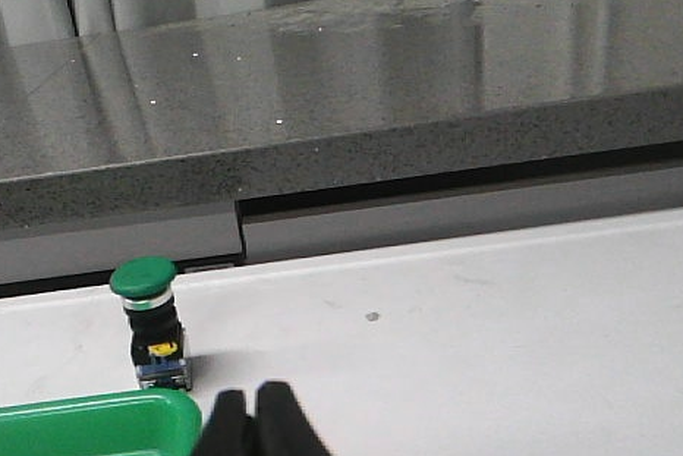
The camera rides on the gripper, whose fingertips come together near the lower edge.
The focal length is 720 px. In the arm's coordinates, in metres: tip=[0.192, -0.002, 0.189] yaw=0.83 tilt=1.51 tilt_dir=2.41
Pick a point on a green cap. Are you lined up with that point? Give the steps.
Green cap: pixel (144, 276)
Where the gripper would land if lowered vertically: below the picture
Error right in the picture ~ -0.078 m
Error up in the picture ~ 0.270 m
Picture right, in the arm's axes = (cos(yaw), sin(yaw)) = (cos(0.83), sin(0.83)) = (0.675, 0.738)
Picture up, in the arm's axes = (-sin(yaw), cos(yaw)) = (-0.738, 0.675)
Move = error right * picture right + error up * picture up = -0.078 * (0.675, 0.738) + 0.270 * (-0.738, 0.675) = (-0.252, 0.125) m
Goal = tip + move = (0.192, -0.002) + (-0.252, 0.125) = (-0.060, 0.123) m
Distance to move = sqrt((-0.252)**2 + 0.125**2) = 0.281 m
Lined up (within 0.02 m)? 0.281 >= 0.02, so no
